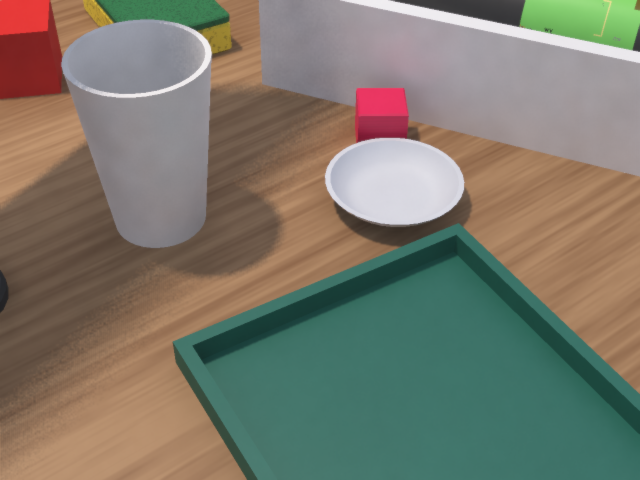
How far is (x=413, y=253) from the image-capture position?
0.477 metres

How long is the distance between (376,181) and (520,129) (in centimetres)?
10.0

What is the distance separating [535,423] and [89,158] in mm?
313

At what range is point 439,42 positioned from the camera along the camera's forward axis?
0.547 metres

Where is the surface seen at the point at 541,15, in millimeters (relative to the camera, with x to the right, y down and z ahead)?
(148, -150, 603)

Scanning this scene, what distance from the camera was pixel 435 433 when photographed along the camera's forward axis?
407mm

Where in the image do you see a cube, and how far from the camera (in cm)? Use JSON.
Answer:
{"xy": [381, 113], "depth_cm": 54.5}

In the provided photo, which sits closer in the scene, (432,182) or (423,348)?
(423,348)

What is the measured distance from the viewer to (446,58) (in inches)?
21.74

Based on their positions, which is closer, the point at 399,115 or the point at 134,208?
the point at 134,208

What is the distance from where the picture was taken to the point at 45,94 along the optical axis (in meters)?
0.611

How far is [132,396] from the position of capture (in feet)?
1.394

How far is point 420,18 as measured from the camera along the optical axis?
0.542 m

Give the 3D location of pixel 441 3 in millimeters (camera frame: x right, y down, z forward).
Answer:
(86, -167, 638)

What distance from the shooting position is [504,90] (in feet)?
1.805

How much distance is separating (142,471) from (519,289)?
0.204 meters

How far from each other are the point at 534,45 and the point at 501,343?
0.184 meters

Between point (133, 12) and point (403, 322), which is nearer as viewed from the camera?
point (403, 322)

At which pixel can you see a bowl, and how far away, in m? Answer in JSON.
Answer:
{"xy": [394, 181], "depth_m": 0.539}
